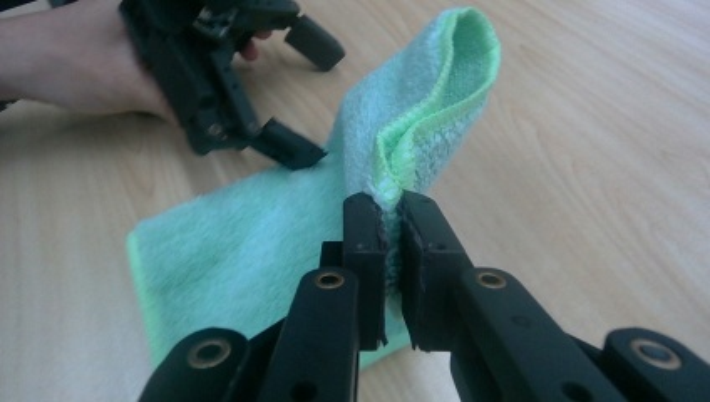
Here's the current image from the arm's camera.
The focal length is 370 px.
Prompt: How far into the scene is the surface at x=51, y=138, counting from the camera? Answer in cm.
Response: Around 26.2 centimetres.

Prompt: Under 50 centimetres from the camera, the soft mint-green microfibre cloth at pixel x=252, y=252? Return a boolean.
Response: True

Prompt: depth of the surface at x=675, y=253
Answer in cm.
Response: Around 19.0 centimetres.

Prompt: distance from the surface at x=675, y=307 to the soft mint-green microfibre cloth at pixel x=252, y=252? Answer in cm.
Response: Around 21.4 centimetres.

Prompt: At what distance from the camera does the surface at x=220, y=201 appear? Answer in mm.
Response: Around 211 millimetres.

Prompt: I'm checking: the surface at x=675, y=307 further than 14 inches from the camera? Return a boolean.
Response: False

